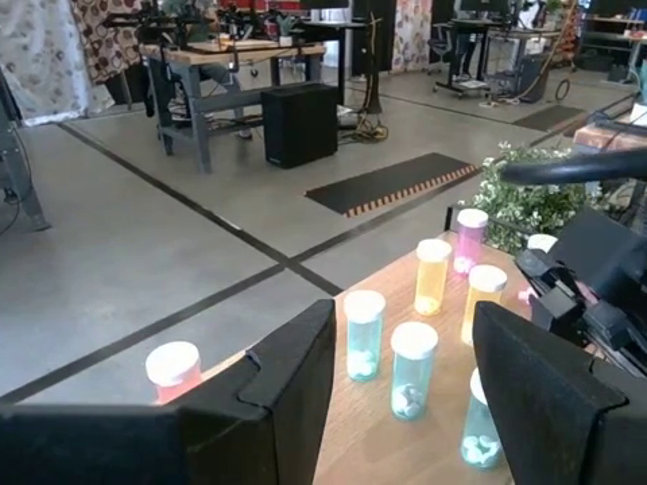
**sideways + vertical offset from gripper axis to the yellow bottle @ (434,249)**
Shift 3.7 cm right and 6.6 cm down.

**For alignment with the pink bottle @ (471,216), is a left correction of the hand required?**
No.

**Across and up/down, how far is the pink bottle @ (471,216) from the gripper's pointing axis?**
You'd move 7.9 cm right and 5.7 cm down.

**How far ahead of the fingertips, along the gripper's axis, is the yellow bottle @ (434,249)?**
Looks like 22.9 cm.

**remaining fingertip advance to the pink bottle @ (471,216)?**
Roughly 29.4 cm ahead of the tips.

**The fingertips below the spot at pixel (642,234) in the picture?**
Yes.

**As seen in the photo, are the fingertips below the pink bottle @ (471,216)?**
Yes.

